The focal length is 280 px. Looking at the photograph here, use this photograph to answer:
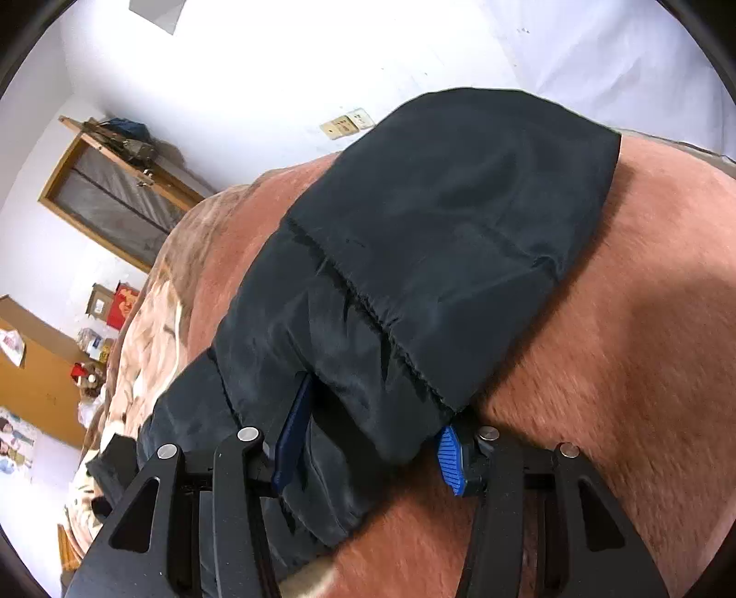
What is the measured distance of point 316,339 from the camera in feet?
0.355

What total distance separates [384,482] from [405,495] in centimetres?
1.1

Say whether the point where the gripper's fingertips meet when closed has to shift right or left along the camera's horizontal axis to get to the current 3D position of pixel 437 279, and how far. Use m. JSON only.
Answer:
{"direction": "right", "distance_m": 0.023}

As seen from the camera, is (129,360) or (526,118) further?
(129,360)

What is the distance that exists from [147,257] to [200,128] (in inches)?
61.83

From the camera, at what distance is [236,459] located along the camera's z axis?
0.203 feet

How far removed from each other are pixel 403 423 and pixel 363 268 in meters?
0.058

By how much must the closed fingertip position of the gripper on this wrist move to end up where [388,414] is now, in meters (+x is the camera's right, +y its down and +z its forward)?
(0.006, -0.002, -0.041)

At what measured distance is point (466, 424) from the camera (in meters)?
0.081

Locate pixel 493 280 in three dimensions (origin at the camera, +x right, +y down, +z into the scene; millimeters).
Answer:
(42, -9, 86)

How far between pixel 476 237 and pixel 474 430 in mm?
68

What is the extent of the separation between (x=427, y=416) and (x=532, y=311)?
49 mm

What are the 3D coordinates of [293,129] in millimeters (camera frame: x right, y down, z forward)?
(-337, -835, 1094)

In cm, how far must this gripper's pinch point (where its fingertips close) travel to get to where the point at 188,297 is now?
35.4

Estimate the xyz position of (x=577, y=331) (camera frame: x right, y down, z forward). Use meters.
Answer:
(0.076, 0.008, 0.081)

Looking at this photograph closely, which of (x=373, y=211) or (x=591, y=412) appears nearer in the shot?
(x=591, y=412)

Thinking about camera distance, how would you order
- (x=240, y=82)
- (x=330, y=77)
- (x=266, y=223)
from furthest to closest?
(x=240, y=82) → (x=330, y=77) → (x=266, y=223)

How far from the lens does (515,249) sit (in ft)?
0.296

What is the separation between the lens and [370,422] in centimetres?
9.2

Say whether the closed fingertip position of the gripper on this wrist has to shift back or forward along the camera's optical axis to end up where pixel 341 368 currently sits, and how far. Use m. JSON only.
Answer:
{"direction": "back", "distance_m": 0.029}

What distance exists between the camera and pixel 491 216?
100 millimetres

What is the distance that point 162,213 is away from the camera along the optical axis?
2.215m

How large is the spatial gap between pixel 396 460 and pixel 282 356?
63 millimetres

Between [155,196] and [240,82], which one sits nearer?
[240,82]

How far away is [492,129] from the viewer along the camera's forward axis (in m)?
0.110

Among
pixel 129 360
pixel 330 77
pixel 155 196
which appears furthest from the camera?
pixel 155 196

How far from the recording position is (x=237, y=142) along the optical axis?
1340 millimetres
